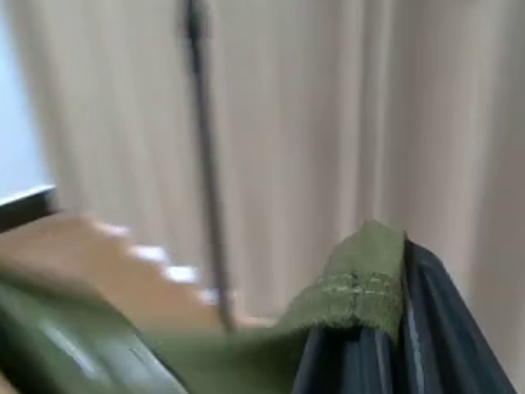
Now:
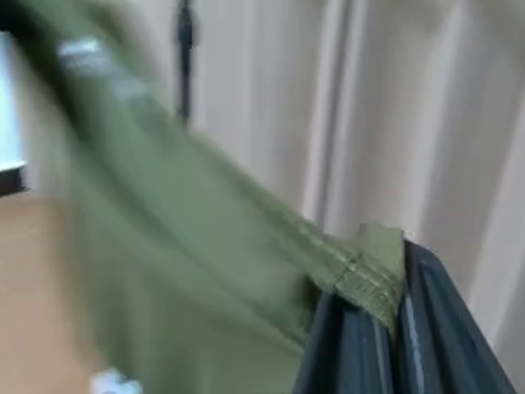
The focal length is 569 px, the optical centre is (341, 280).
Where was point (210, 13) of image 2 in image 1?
[220, 4]
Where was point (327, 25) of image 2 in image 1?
[350, 1]
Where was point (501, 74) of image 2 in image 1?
out of view
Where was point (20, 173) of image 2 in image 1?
[50, 196]
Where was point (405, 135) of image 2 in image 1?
[449, 115]
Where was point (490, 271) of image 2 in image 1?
out of view
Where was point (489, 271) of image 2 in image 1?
out of view
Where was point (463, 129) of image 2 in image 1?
[519, 101]
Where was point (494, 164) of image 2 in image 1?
out of view
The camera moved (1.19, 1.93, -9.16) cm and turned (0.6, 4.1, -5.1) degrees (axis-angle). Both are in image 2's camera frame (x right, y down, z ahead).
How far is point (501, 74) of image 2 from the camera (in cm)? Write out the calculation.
In image 1: out of view, so can't triangulate
Depth ≈ 71.1 cm
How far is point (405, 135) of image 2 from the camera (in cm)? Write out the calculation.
In image 1: (449, 115)
Lens distortion: small
Corrected for the turn = (449, 115) rotated by (-0.6, -4.1, 5.1) degrees = (421, 132)
Disparity in x = 421 - 405 = 16 px
Pixels from centre = 421 - 341 = 80 px
Depth = (focal length · move right - pixels from centre · move ahead) / disparity = (569 · 1.19 - 80 · (-9.16)) / 16 = (677.11 - (-732.8)) / 16 = 1409.91 / 16 = 88.1 cm
